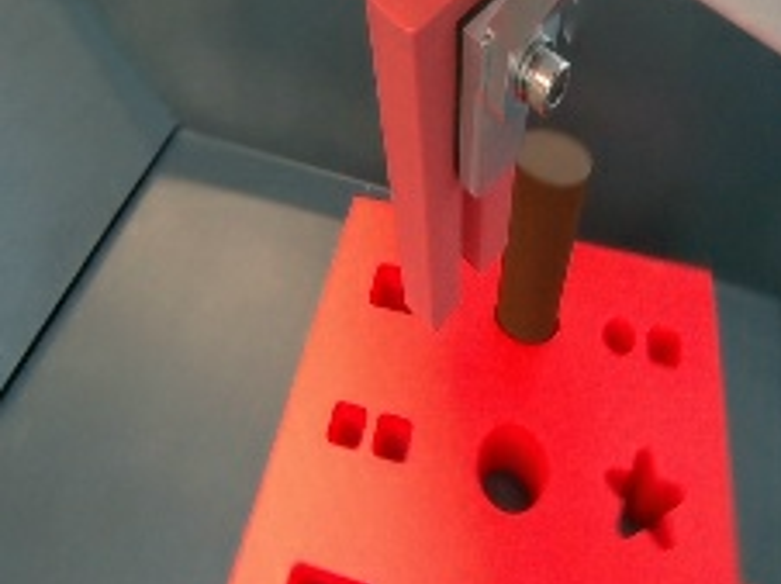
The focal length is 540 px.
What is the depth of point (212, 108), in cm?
44.4
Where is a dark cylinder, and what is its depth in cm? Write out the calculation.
Position in the image: (554, 167)
Edge pixels: (518, 340), (559, 136)
Span in pixels = sqrt((559 - 518)**2 + (340 - 136)**2) = 208 px
True span ~ 9.8 cm
Distance = focal length * true span / span in pixels = 540 * 9.8 / 208 = 25.4 cm
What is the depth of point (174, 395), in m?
0.348
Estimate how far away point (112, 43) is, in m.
0.437
